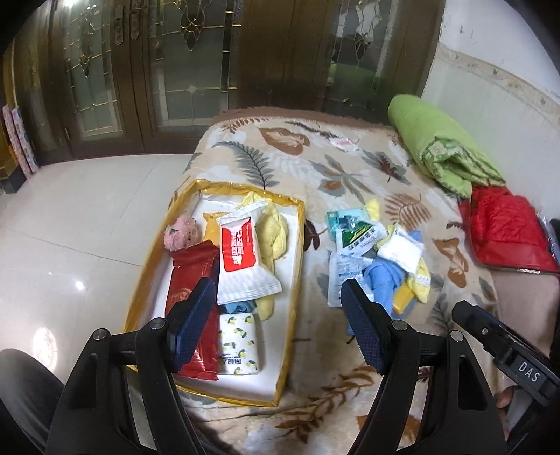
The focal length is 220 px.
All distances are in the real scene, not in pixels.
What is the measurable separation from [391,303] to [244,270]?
20.8cm

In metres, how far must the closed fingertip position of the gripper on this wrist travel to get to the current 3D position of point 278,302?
0.15

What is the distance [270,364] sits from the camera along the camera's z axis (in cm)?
21.8

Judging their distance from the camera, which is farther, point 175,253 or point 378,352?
point 175,253

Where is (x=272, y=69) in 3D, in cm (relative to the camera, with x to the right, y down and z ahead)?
(-2.6, -77.0, 83.5)

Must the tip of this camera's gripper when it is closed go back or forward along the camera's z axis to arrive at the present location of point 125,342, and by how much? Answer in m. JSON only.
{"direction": "back", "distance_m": 0.069}

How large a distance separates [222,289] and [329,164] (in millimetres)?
384

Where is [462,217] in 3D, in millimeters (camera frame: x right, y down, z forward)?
(497, -33, 422)

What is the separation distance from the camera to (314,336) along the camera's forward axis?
0.810ft

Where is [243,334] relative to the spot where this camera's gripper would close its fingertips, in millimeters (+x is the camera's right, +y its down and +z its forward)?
(-38, 81, 85)

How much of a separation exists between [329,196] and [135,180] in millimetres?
1107

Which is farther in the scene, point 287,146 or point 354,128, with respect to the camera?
point 354,128

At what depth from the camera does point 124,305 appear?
23.64 inches

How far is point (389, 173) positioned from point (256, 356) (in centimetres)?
53.2

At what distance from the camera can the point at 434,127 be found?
418 mm

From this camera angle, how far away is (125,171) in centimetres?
105.7

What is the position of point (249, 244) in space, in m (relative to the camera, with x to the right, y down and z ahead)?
(-0.030, 0.016, 0.232)

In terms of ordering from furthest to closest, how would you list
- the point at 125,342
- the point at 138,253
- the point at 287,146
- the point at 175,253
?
1. the point at 138,253
2. the point at 287,146
3. the point at 175,253
4. the point at 125,342

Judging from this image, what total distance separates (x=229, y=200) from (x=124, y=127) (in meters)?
1.27

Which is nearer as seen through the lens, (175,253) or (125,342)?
(125,342)

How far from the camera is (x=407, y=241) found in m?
0.28

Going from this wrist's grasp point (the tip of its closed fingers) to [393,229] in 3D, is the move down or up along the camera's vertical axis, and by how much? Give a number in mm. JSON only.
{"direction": "up", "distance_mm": 35}

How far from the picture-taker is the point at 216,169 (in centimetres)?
42.6

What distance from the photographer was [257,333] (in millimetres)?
240

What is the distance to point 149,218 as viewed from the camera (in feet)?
2.80

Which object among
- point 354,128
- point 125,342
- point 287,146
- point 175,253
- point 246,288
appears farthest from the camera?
point 354,128

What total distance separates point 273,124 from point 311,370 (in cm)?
59.5
